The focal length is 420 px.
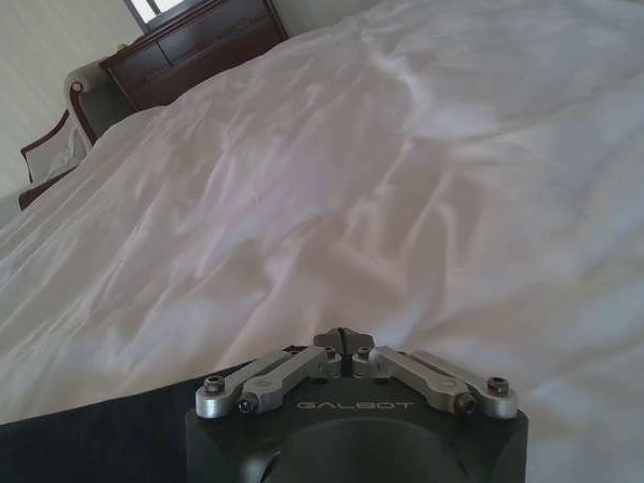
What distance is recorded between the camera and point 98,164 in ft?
3.413

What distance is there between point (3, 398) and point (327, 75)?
654mm

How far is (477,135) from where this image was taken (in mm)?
352

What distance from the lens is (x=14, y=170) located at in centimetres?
346.4

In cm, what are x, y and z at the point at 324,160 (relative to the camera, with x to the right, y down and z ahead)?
(0.3, -8.4, 44.1)

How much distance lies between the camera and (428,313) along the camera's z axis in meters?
0.230

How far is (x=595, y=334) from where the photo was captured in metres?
0.178

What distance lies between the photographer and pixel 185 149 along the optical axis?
728 millimetres

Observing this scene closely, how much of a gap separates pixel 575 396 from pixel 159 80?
303.9cm

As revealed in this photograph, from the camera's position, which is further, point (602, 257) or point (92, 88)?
point (92, 88)

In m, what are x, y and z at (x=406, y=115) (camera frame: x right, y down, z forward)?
(0.090, -0.134, 0.451)

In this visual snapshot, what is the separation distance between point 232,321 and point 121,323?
121 mm

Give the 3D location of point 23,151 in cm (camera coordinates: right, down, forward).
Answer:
(-237.0, -71.3, 333.2)

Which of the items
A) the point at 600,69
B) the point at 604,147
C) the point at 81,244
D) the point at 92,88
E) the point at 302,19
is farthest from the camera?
the point at 302,19

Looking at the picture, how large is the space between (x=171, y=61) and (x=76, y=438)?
2.877 metres

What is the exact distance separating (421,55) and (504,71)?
187 mm

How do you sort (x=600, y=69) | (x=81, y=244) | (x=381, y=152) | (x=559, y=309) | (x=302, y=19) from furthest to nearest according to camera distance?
1. (x=302, y=19)
2. (x=81, y=244)
3. (x=381, y=152)
4. (x=600, y=69)
5. (x=559, y=309)

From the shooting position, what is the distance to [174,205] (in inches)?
20.88

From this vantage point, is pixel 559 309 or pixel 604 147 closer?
pixel 559 309

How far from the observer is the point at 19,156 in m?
3.410

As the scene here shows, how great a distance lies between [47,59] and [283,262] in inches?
142.87

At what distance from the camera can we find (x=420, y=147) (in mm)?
387
